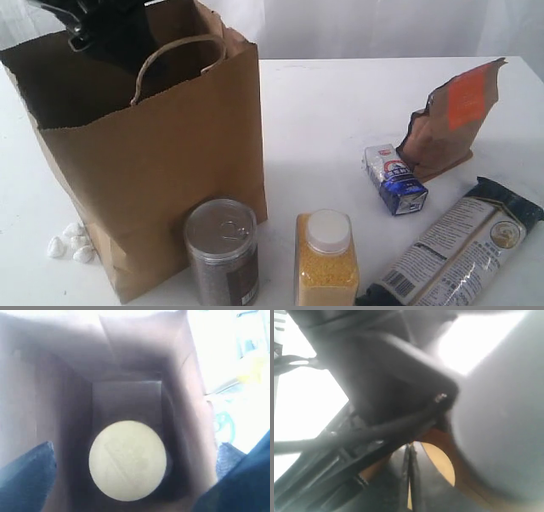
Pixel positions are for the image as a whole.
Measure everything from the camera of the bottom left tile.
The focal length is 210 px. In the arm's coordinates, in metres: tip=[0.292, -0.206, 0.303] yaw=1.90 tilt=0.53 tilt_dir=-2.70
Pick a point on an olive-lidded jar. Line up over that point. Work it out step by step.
Olive-lidded jar: pixel (127, 459)
Going straight down, the gripper lands at: (143, 446)
Gap right in the picture ≈ -0.019 m
Gap up in the picture ≈ -0.017 m
Picture right, in the arm's axes = (cos(yaw), sin(yaw)) = (cos(1.90), sin(1.90)) = (-0.323, 0.946)
Picture up, in the arm's axes = (-sin(yaw), cos(yaw)) = (-0.946, -0.323)
Move = gap right × picture right + gap up × picture up = -0.019 × (-0.323, 0.946) + (-0.017) × (-0.946, -0.323) = (0.022, -0.012) m
Target = tip + move = (0.292, -0.206) + (0.022, -0.012) = (0.314, -0.218) m
Length of the move = √(0.022² + (-0.012)²) = 0.025 m
Lined up to begin with (within 0.02 m)? 0.025 ≥ 0.02, so no
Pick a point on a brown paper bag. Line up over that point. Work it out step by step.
Brown paper bag: pixel (55, 394)
Going straight down, the gripper lands at: (143, 446)
Gap right in the picture ≈ -0.107 m
Gap up in the picture ≈ 0.062 m
Picture right, in the arm's axes = (cos(yaw), sin(yaw)) = (cos(1.90), sin(1.90)) = (-0.323, 0.946)
Picture up, in the arm's axes = (-sin(yaw), cos(yaw)) = (-0.946, -0.323)
Move = gap right × picture right + gap up × picture up = -0.107 × (-0.323, 0.946) + 0.062 × (-0.946, -0.323) = (-0.024, -0.121) m
Target = tip + move = (0.292, -0.206) + (-0.024, -0.121) = (0.268, -0.327) m
Length of the move = √((-0.024)² + (-0.121)²) = 0.123 m
Lined up to begin with (within 0.02 m)? 0.123 ≥ 0.02, so no
